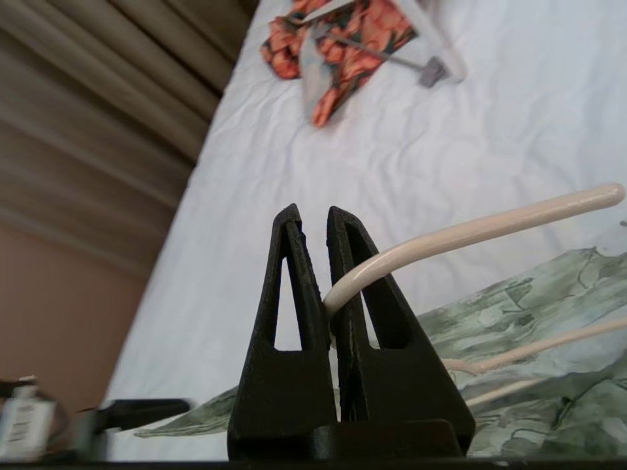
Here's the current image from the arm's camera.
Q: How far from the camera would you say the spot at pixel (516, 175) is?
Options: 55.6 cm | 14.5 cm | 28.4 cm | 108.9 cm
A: 55.6 cm
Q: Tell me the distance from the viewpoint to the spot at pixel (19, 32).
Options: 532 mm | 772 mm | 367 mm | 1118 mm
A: 1118 mm
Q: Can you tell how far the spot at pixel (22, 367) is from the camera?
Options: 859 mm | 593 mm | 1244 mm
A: 1244 mm
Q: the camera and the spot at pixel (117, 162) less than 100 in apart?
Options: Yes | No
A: Yes
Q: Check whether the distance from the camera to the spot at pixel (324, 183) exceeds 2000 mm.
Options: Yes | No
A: No
